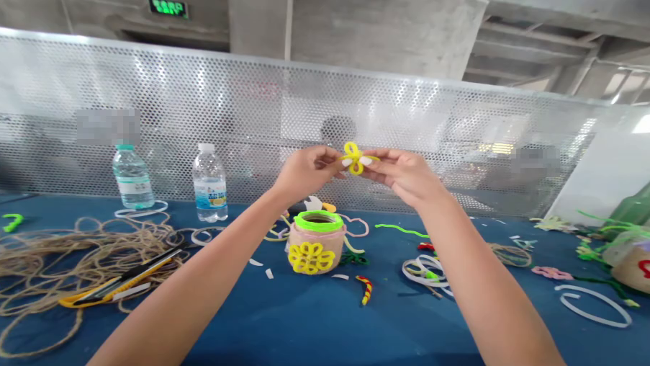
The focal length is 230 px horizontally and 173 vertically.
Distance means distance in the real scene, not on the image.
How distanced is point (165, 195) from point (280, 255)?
19.23 inches

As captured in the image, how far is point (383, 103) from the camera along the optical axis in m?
0.704

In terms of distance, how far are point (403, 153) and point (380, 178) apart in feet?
0.174

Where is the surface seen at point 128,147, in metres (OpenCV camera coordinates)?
(-0.484, -0.111, 0.599)

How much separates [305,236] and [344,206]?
0.435 m

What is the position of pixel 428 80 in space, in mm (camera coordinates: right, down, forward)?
(291, -371, 681)

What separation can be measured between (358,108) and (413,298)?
0.666 metres

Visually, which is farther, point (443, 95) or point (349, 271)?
point (443, 95)

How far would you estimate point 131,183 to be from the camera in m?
0.600

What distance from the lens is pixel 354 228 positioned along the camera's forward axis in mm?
586

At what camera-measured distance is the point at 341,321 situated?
0.835 ft

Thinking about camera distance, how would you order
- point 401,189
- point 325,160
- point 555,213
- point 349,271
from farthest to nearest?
point 555,213, point 349,271, point 325,160, point 401,189

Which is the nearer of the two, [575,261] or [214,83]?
[575,261]

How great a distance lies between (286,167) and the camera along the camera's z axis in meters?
0.288

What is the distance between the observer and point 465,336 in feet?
0.772

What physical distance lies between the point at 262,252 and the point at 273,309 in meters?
0.159

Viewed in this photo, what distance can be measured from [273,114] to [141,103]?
0.358 meters

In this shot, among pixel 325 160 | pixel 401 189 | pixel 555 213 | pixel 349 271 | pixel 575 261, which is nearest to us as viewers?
pixel 401 189

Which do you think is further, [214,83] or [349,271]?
[214,83]

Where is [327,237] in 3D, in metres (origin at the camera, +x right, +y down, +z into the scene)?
(0.005, 0.110, 0.335)

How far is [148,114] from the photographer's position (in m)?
0.677

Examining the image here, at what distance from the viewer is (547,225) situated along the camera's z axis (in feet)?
2.381

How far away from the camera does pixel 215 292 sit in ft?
0.687
